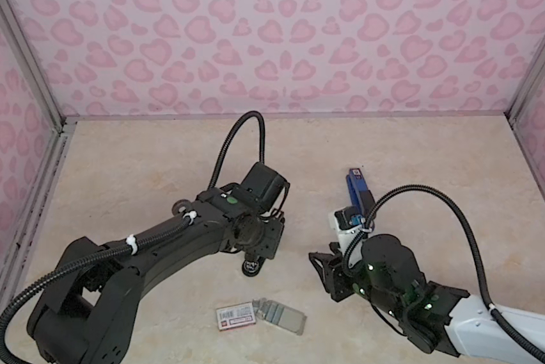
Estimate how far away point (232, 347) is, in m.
0.866
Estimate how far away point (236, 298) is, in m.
0.920
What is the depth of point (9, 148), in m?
1.063
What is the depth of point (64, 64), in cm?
112.8
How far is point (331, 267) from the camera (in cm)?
74.7
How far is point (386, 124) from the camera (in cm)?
122.7
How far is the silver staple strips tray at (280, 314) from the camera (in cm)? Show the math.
Edges: (252, 305), (307, 324)
Actual span ≈ 10.7 cm
Apparent span = √((307 − 252)² + (324 − 305)²) = 58 px
Focal length ≈ 480 px
Depth = focal length × actual span ÷ apparent span = 480 × 10.7 ÷ 58 = 88.6 cm
